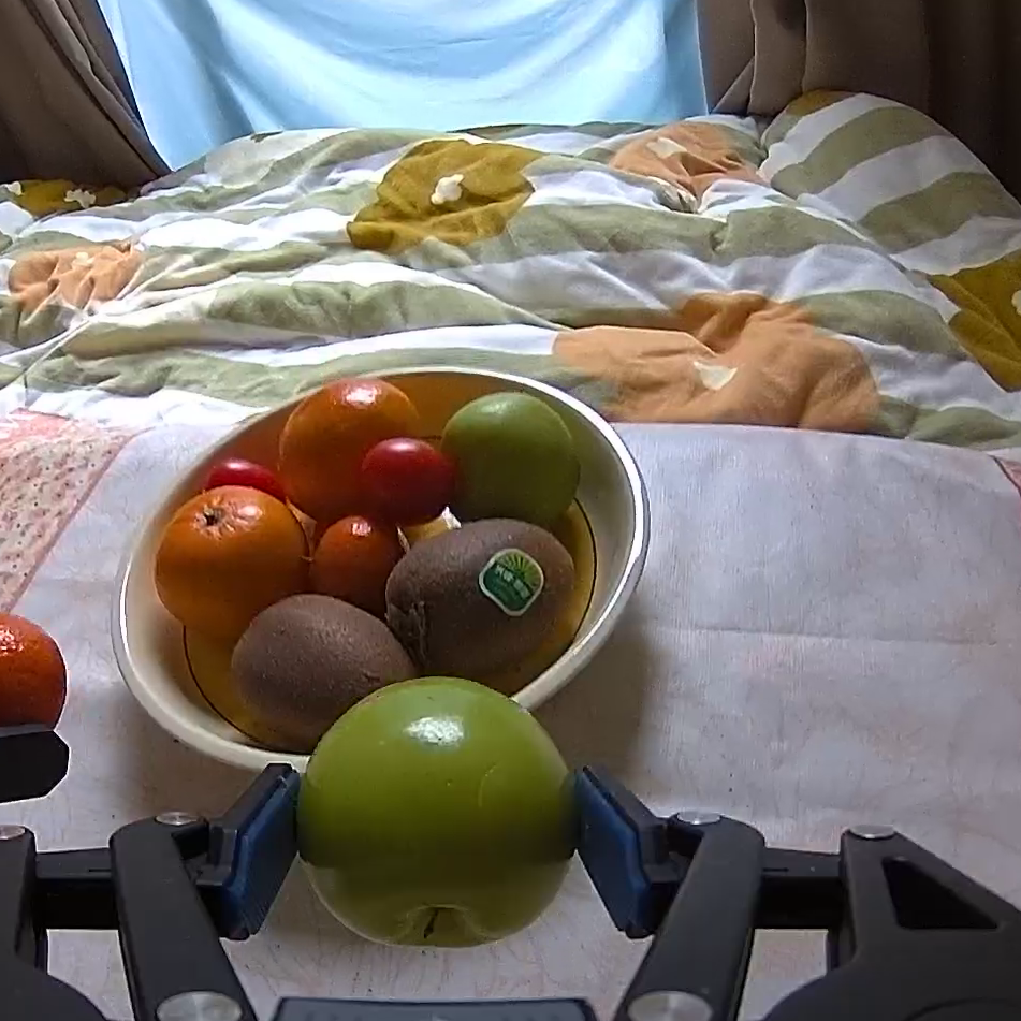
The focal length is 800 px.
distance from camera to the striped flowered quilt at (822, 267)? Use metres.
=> 0.660 metres
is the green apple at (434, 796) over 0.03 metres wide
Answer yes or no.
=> yes
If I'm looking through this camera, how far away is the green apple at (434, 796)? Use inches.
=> 4.7 inches
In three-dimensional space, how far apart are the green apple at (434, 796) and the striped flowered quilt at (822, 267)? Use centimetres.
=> 74.2 centimetres
